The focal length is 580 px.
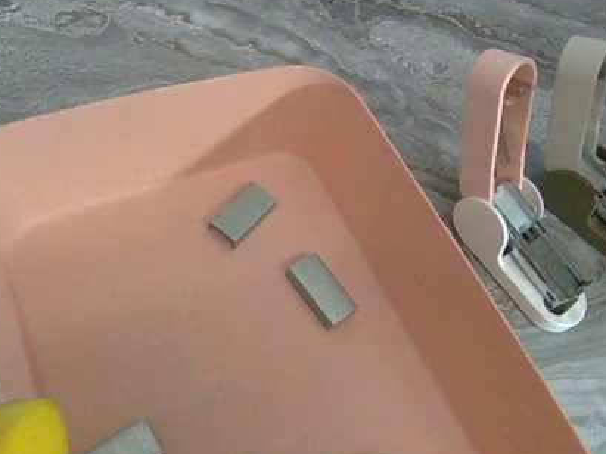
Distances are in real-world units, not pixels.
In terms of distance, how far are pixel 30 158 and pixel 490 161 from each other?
0.153m

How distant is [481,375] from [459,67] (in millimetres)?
171

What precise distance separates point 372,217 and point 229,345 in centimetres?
6.8

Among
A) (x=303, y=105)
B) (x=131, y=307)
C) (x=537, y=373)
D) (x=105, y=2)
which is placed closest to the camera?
(x=537, y=373)

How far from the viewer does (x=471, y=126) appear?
209mm

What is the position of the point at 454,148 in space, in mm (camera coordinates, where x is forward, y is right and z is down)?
(264, 70, -36)

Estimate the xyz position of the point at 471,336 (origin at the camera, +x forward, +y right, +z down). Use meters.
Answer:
(0.184, 0.054, 0.035)

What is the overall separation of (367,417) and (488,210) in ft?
0.294

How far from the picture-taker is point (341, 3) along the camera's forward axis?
0.294 metres

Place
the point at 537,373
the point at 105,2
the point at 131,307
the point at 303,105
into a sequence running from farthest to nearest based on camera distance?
1. the point at 105,2
2. the point at 303,105
3. the point at 131,307
4. the point at 537,373

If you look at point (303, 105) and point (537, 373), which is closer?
point (537, 373)

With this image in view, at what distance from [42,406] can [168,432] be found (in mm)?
93

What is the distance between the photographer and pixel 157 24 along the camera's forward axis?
0.258m

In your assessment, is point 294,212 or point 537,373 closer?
point 537,373

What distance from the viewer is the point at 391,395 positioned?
0.649ft

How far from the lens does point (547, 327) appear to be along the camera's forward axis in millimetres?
224

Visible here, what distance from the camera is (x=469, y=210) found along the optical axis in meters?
0.226

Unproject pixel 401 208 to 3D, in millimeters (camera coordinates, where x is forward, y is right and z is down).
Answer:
(197, 34, -6)

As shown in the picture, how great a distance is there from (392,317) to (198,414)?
0.250ft

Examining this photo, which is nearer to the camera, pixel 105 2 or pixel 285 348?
pixel 285 348

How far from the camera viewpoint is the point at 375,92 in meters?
0.269

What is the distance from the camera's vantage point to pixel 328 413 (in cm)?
19.0

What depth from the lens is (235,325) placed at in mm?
198
